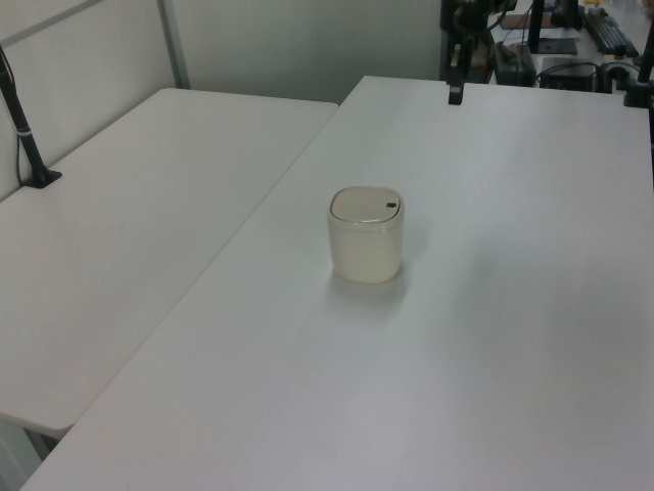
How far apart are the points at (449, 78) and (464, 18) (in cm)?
9.4
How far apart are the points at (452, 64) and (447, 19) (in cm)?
6.8
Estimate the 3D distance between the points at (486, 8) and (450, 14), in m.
0.055
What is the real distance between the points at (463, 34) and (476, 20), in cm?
2.7
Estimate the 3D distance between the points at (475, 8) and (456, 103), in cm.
16.9
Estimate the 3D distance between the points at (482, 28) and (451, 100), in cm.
13.2
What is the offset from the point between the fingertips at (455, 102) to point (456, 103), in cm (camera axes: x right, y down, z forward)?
0.0, 0.3, -0.7
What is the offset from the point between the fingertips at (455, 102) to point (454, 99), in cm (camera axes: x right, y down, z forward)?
-0.5, -0.1, -1.6
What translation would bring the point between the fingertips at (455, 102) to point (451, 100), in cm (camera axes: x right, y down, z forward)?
-1.0, 0.0, -1.4
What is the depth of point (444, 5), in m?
0.957
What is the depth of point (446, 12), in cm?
95.8
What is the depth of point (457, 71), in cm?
97.4
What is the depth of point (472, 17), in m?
0.943
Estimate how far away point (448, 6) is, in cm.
94.9
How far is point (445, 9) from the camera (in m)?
0.959
